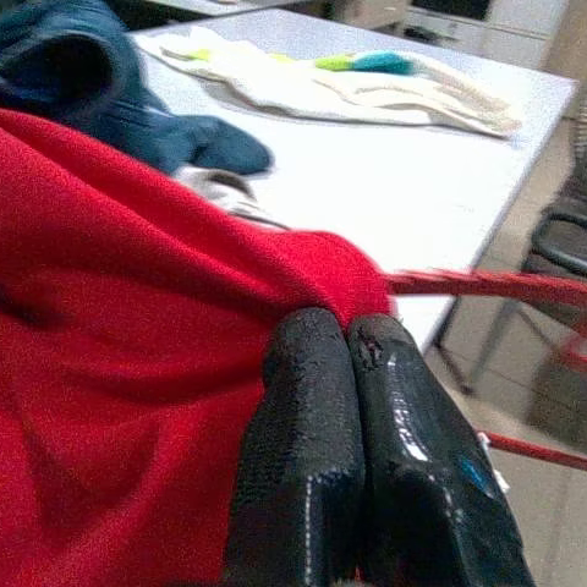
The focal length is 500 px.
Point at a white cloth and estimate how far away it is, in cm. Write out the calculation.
Pixel: (433, 97)
Opposite edges: (164, 61), (509, 103)
Size in the image = √((509 - 164)² + (103 - 61)²) = 348 px
Physical size ≈ 47.1 cm
Distance from the camera = focal length × physical size / size in the image = 500 × 47.1 / 348 = 67.7 cm
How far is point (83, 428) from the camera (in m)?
0.120
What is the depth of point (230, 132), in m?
0.468
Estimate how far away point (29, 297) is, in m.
0.132
